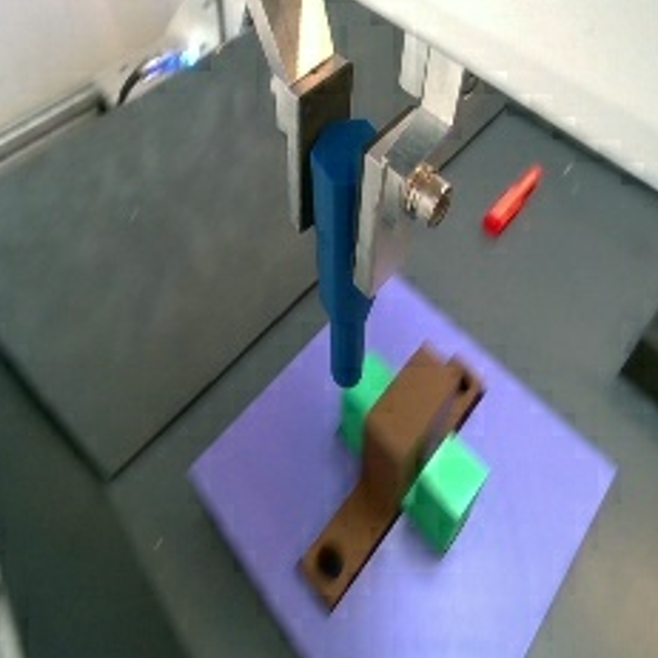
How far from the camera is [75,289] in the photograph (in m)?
0.37

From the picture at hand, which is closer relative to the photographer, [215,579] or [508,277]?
[215,579]

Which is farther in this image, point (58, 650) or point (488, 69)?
point (58, 650)

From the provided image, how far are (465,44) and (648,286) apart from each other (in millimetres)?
531

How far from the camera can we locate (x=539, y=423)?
13.99 inches

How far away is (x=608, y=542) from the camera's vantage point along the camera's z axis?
14.33 inches

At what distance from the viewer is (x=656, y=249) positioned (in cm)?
51.9

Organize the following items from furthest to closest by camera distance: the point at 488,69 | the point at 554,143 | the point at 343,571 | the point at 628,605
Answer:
the point at 554,143 → the point at 628,605 → the point at 343,571 → the point at 488,69

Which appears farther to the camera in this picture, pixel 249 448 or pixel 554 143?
pixel 554 143

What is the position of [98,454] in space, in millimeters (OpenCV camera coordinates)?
(-202, 82, 383)

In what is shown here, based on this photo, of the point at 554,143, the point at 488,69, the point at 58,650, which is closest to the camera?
the point at 488,69

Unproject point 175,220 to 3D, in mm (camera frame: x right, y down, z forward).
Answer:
(-145, -76, 414)

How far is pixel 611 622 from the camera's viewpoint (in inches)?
13.25

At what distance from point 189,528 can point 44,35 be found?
736mm

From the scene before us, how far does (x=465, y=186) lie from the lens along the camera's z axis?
578 mm

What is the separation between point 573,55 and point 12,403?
1.286 ft

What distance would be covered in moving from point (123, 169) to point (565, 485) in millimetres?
410

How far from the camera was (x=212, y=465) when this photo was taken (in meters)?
0.34

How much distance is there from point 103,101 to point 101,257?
1.510 ft

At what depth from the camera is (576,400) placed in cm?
42.7

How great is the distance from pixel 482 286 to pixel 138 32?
30.32 inches

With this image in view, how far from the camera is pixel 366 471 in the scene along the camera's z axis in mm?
306

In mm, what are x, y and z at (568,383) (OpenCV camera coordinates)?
(232, 39, 437)
